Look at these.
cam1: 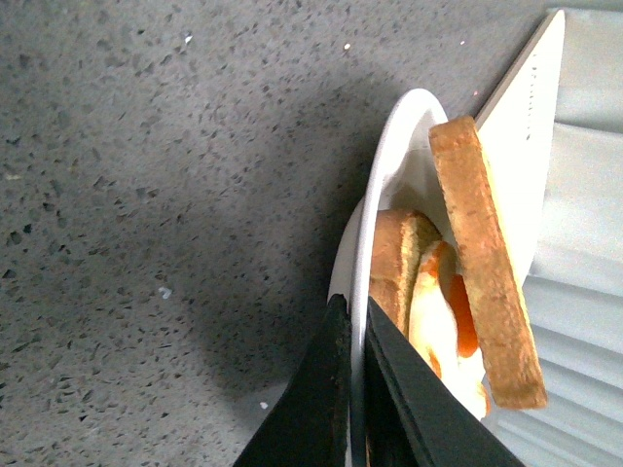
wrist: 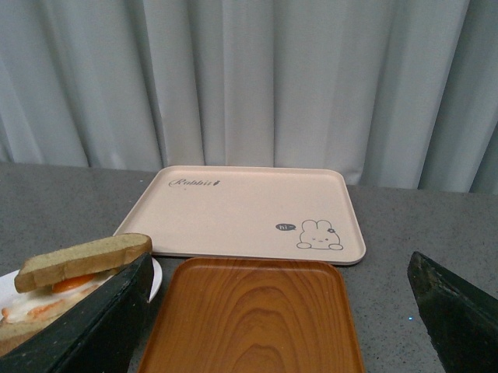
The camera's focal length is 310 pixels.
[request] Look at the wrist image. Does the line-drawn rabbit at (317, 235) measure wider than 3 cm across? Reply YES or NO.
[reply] YES
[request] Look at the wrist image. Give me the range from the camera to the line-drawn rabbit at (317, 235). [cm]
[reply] 48.5 cm
